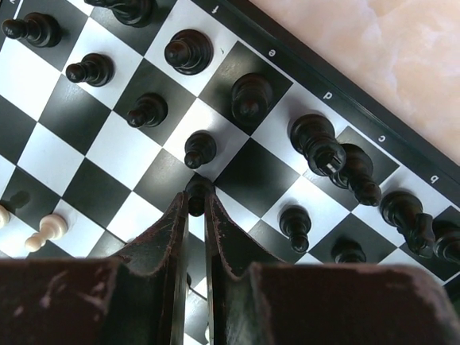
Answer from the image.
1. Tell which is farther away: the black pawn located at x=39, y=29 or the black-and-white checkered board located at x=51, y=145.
the black-and-white checkered board
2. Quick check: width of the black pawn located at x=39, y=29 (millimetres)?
14 millimetres
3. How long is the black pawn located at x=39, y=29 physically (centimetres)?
2.5 centimetres
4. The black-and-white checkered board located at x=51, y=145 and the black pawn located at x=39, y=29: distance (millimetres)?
60 millimetres
